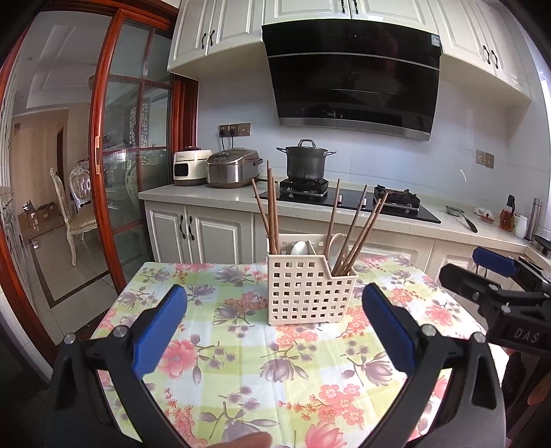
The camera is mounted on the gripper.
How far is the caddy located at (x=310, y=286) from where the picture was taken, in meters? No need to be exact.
The depth is 0.32 meters.
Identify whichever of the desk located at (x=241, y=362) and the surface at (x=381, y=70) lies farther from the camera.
The surface at (x=381, y=70) sits farther back.
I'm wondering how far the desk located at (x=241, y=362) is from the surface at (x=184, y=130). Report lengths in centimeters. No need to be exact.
It comes to 168 centimeters.
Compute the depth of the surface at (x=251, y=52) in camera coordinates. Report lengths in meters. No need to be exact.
I'd say 0.91 meters.
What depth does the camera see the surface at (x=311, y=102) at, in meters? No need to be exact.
About 1.02 meters from the camera.
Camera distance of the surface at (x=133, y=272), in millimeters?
That's 1286 millimeters.
